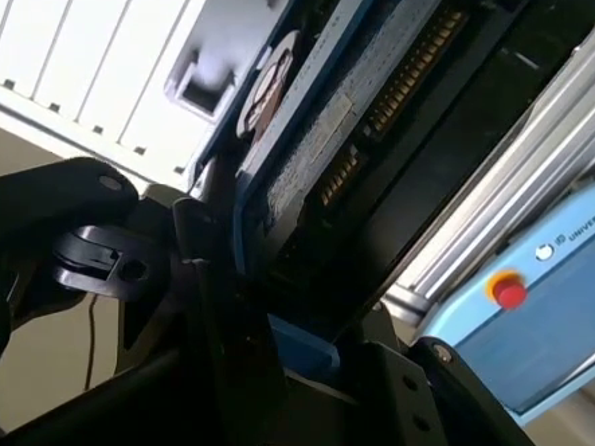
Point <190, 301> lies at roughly 9.2 centimeters from the camera.
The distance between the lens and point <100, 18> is 41.4 centimeters.
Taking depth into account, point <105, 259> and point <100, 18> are 37.5 centimeters apart.
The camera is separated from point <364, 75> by 11.0 centimeters.
